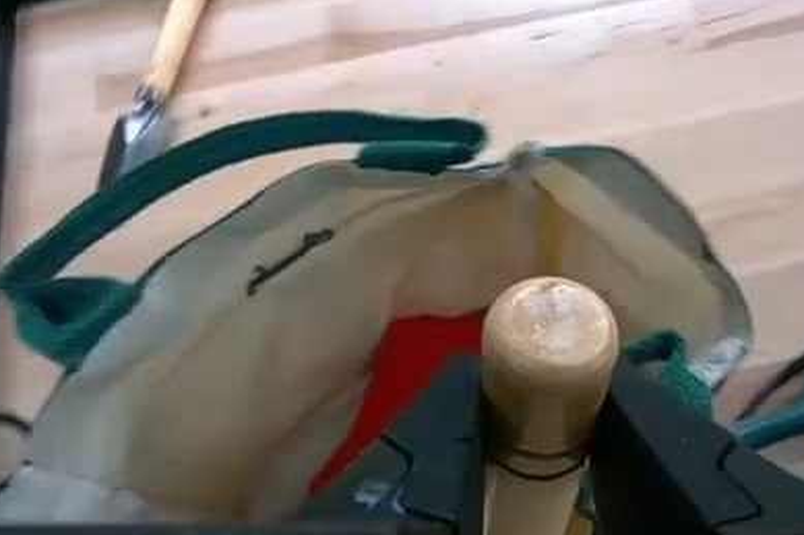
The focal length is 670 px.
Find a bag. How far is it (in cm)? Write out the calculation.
Location: (218, 354)
Edges: (66, 372), (684, 210)
Apparent size = √((684 − 66)² + (372 − 210)²) = 639 px
True size ≈ 17.3 cm
Distance = focal length × true size / apparent size = 670 × 17.3 / 639 = 18.1 cm
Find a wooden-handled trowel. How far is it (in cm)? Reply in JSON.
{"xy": [139, 137], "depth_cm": 36.7}
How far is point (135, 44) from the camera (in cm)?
40.1
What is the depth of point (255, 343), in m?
0.204
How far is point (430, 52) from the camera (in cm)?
38.8
